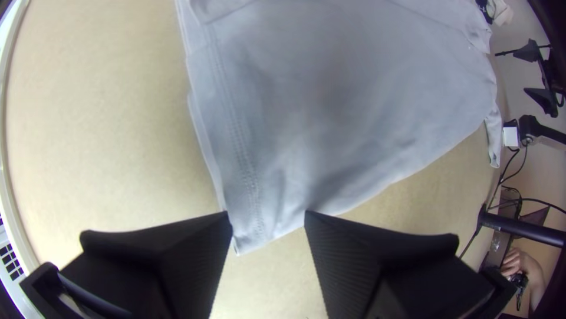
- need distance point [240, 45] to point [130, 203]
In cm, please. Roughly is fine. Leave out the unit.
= 12
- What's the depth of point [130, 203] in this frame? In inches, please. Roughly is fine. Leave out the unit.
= 4
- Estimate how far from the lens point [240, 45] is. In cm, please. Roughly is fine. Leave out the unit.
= 11
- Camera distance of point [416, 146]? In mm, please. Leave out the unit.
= 145
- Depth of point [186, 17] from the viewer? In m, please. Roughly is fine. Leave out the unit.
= 0.10
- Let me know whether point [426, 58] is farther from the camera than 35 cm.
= Nope.
